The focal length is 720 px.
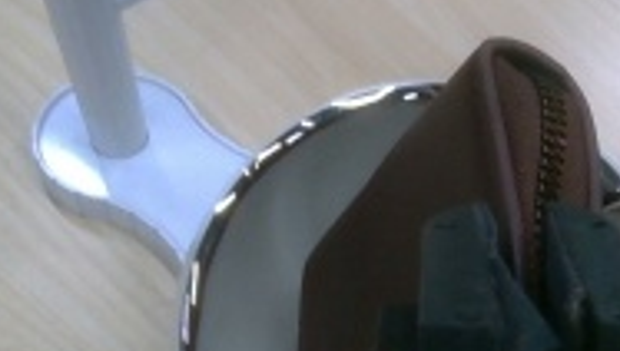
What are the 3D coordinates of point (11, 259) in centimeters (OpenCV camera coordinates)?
(-9.9, 2.9, 26.5)

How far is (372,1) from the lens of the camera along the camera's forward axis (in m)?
0.340

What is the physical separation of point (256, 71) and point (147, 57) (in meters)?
0.044

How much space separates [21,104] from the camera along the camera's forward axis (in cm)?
29.8

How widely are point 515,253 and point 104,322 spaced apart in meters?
0.184

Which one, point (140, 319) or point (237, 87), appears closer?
point (140, 319)

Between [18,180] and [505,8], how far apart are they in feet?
0.744

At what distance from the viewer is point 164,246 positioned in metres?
0.258

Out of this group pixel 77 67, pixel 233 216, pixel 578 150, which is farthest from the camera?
pixel 77 67

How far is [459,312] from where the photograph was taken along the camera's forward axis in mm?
78

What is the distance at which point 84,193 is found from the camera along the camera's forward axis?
10.42 inches

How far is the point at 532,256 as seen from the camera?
0.346ft

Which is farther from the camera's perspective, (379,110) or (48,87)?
(48,87)

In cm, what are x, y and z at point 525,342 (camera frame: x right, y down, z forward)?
(2.6, 2.0, 8.3)

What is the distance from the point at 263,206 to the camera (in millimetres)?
190

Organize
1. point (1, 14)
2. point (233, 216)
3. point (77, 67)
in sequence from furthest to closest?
point (1, 14) > point (77, 67) > point (233, 216)

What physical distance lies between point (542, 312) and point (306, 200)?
0.114 m

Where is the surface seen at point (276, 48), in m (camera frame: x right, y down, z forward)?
(-0.013, -0.054, 0.321)

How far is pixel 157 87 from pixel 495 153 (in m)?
0.188

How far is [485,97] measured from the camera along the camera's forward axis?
14.2cm

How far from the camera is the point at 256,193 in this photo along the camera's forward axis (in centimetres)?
18.8

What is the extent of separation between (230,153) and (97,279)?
0.063 meters

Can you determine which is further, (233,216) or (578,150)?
(233,216)
